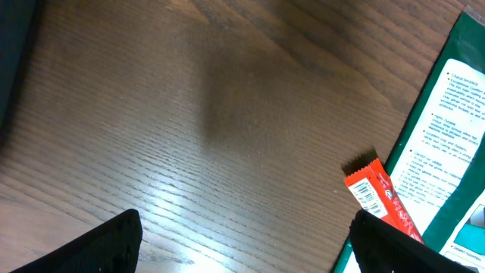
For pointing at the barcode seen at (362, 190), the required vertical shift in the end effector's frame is down.
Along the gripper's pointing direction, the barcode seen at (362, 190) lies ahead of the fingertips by 8.3 centimeters.
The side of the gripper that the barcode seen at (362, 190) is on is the right.
